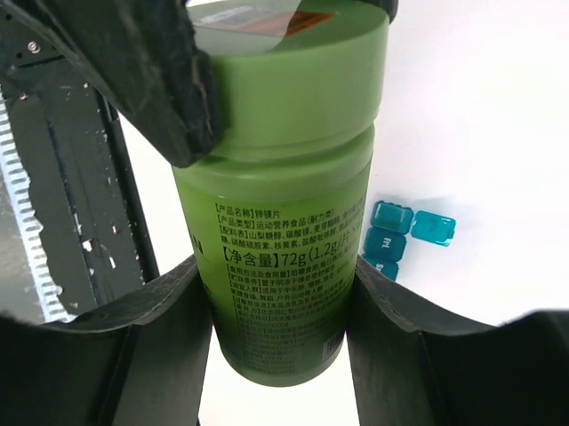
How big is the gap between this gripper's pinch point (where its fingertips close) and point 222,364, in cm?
30.1

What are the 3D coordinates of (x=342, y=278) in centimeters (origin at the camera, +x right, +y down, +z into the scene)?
(1.6, 1.8, 9.7)

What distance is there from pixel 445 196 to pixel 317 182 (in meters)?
0.340

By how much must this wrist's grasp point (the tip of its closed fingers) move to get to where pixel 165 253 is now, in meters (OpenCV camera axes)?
(-0.131, 0.028, 0.239)

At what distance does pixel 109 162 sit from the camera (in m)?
0.381

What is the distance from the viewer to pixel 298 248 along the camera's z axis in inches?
3.11

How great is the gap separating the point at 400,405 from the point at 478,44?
391 millimetres

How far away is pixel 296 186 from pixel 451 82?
35.8 cm

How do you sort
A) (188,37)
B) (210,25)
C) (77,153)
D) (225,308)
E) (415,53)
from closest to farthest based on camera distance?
(188,37) → (210,25) → (225,308) → (415,53) → (77,153)

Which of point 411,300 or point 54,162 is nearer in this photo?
point 411,300

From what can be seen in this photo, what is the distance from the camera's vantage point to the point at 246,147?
0.063m

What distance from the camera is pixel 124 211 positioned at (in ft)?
1.264

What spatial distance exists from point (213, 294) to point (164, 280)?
1.6 cm

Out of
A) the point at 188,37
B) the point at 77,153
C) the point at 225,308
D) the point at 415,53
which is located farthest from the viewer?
the point at 77,153

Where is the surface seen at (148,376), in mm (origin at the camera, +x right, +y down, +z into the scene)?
(-29, 35, 73)

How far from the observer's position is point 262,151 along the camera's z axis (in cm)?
6.3

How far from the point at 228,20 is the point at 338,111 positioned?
32 mm

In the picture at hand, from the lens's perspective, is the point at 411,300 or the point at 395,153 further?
the point at 395,153

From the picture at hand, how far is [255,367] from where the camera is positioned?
11.4cm

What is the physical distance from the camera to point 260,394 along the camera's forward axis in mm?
398

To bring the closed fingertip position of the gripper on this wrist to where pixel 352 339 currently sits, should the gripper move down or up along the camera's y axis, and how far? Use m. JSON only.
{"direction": "down", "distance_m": 0.026}

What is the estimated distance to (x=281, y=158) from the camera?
65 millimetres

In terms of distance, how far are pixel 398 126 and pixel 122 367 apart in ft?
1.166

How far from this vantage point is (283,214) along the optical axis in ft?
0.236

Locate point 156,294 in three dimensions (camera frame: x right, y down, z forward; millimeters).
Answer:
(-34, 21, 91)

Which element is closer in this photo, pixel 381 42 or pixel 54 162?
pixel 381 42

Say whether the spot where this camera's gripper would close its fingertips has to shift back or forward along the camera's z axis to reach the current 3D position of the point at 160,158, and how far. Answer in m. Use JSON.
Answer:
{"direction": "forward", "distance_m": 0.229}
